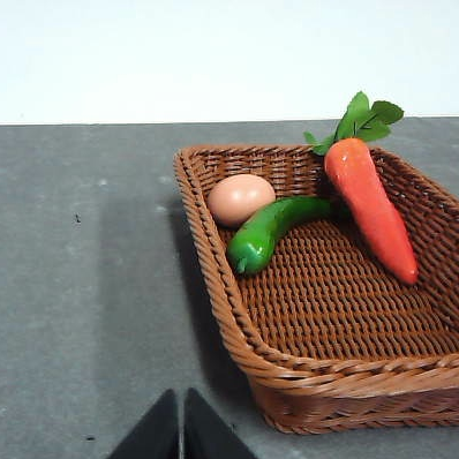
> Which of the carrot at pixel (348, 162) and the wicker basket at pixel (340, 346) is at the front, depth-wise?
wicker basket
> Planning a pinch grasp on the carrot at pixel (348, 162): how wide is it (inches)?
1.2
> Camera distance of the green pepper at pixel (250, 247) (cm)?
35.7
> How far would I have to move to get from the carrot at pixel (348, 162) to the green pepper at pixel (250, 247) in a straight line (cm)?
13.1
